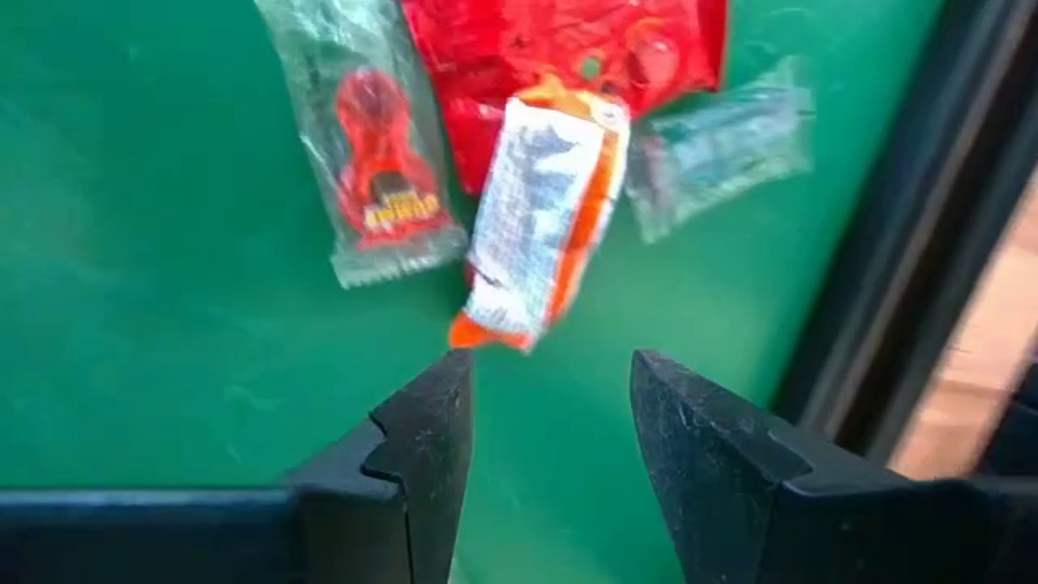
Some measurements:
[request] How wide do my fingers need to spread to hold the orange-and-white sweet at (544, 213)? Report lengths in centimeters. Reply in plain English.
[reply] The width across the orange-and-white sweet at (544, 213) works out to 3.5 centimeters.
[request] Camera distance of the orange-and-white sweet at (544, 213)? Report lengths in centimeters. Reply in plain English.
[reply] The distance from the camera to the orange-and-white sweet at (544, 213) is 14.9 centimeters.
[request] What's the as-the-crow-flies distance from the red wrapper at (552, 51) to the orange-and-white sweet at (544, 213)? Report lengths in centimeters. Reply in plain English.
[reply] The direct distance between the red wrapper at (552, 51) and the orange-and-white sweet at (544, 213) works out to 4.4 centimeters.
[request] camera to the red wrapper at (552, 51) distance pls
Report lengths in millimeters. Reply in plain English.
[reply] The red wrapper at (552, 51) sits 143 millimeters from the camera.
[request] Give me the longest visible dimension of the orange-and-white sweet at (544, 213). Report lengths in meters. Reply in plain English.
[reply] Measured end to end, the orange-and-white sweet at (544, 213) is approximately 0.076 meters.
